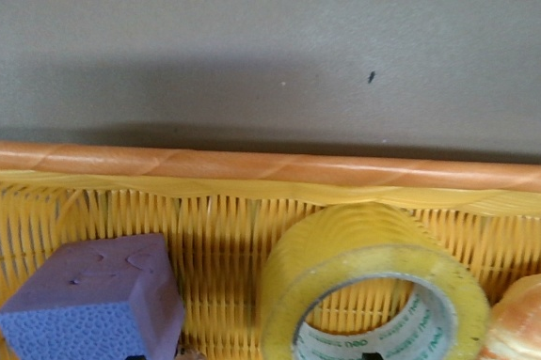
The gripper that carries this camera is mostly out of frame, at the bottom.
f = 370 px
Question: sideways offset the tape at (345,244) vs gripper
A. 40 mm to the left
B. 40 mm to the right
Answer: B.

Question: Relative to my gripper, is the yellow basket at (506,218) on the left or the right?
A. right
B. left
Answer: A.

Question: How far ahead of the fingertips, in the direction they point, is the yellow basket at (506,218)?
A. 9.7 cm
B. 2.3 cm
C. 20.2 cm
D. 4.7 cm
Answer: D.

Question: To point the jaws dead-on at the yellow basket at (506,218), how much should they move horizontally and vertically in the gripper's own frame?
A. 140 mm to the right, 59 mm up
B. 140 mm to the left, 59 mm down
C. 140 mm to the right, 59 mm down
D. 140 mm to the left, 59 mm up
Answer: A.

